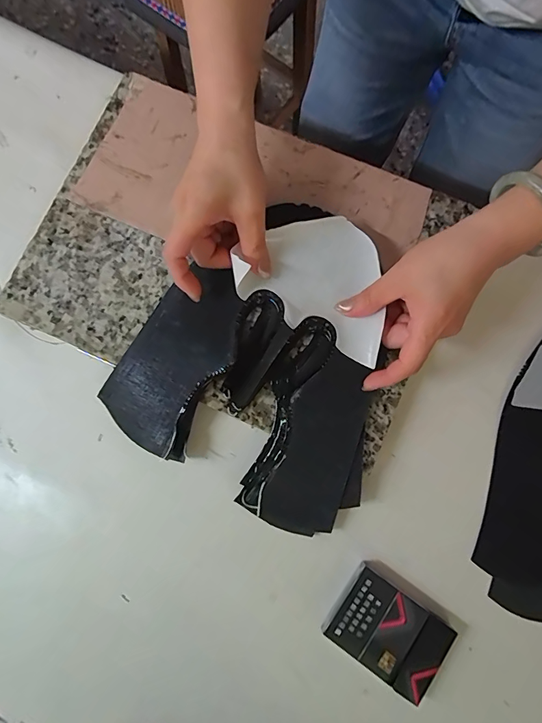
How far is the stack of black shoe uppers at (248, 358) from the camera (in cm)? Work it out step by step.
Opposite edges: (121, 358), (359, 502)
True span ≈ 24.7 cm
Apparent span = √((359 - 121)² + (502 - 358)²) = 278 px
Focal length ≈ 400 px
Distance = focal length × true span / apparent span = 400 × 24.7 / 278 = 35.5 cm
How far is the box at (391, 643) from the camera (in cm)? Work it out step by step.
Opposite edges: (343, 597), (439, 669)
True span ≈ 10.1 cm
Apparent span = √((439 - 343)² + (669 - 597)²) = 120 px
Distance = focal length × true span / apparent span = 400 × 10.1 / 120 = 33.7 cm
